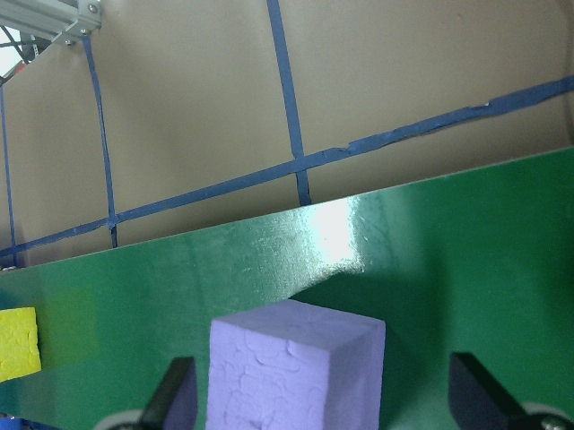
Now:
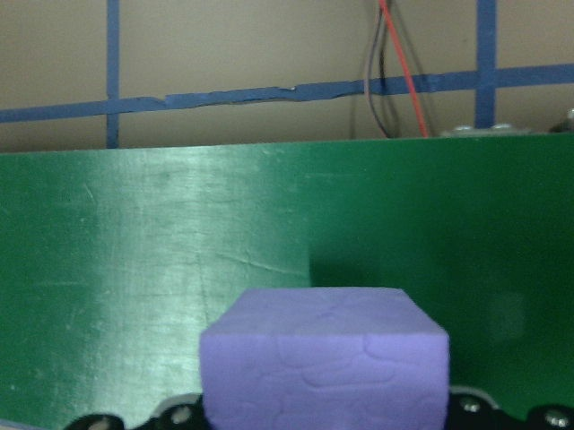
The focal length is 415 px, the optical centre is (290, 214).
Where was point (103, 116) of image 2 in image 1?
[292, 175]
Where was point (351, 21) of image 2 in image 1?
[543, 19]
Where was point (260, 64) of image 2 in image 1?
[444, 90]
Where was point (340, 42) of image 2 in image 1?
[535, 43]
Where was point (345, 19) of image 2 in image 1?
[536, 18]
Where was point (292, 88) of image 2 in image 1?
[486, 103]
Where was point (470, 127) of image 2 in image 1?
out of view
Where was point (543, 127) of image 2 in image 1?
out of view
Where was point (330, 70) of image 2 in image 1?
[529, 75]
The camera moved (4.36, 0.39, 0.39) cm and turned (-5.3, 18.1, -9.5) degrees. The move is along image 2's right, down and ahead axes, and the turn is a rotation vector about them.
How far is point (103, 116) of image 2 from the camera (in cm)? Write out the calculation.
Same point in image 1: (292, 175)
Lens distortion: small
Corrected for the turn = (292, 175) rotated by (5.3, -18.1, 9.5) degrees = (167, 122)
Parallax in x = 167 − 103 = 64 px
Pixels from centre = 167 − 290 = -123 px
Depth = (focal length × move right − pixels from centre × move ahead) ÷ parallax = (415 × 4.36 − (-123) × 0.39) ÷ 64 = (1809.4 − (-47.97)) ÷ 64 = 1857.37 ÷ 64 = 29.0 cm
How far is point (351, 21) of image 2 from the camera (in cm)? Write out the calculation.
Same point in image 1: (543, 19)
Lens distortion: small
Corrected for the turn = (543, 19) rotated by (5.3, -18.1, 9.5) degrees = (422, 31)
Parallax in x = 422 − 351 = 71 px
Pixels from centre = 422 − 290 = 132 px
Depth = (focal length × move right − pixels from centre × move ahead) ÷ parallax = (415 × 4.36 − 132 × 0.39) ÷ 71 = (1809.4 − 51.48) ÷ 71 = 1757.92 ÷ 71 = 24.8 cm
